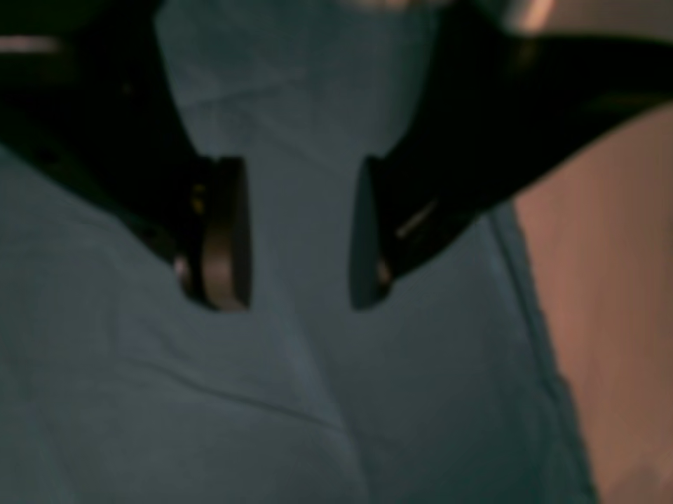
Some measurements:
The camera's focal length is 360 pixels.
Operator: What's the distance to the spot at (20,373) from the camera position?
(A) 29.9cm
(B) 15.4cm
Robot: (B) 15.4cm
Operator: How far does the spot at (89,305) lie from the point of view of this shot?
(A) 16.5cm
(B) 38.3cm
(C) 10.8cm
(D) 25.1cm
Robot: (A) 16.5cm
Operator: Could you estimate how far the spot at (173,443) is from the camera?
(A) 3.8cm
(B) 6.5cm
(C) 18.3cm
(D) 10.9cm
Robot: (C) 18.3cm
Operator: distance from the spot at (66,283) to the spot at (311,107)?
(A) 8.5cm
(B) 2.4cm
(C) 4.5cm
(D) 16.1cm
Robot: (D) 16.1cm
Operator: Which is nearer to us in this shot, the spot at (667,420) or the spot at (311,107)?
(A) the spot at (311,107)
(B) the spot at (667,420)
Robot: (A) the spot at (311,107)
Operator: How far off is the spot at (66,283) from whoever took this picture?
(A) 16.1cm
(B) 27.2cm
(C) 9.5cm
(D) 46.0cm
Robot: (A) 16.1cm
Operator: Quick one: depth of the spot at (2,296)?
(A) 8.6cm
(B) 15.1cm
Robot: (B) 15.1cm
